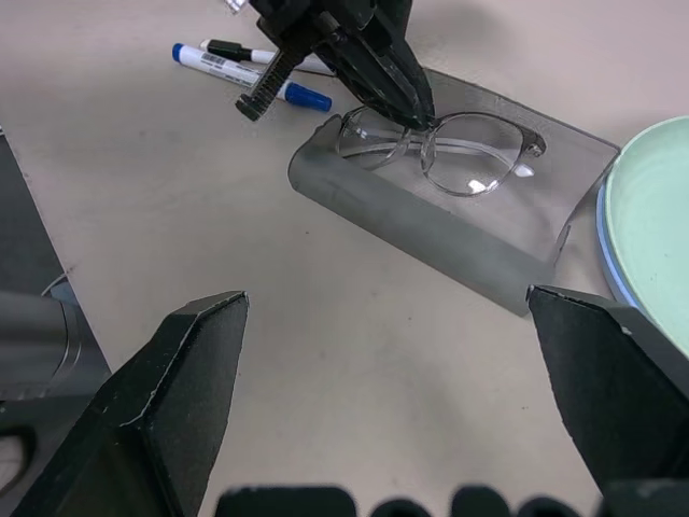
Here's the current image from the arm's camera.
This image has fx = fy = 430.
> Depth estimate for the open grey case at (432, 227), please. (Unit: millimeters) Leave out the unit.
219
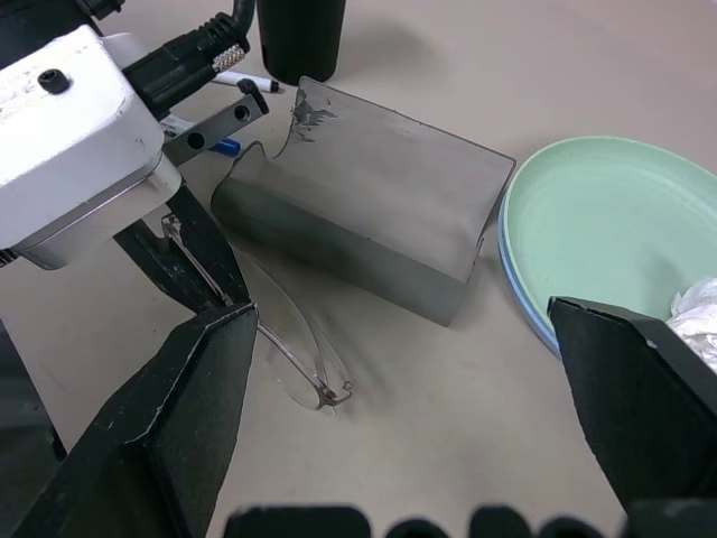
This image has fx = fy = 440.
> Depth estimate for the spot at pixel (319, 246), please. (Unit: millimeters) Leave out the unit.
225
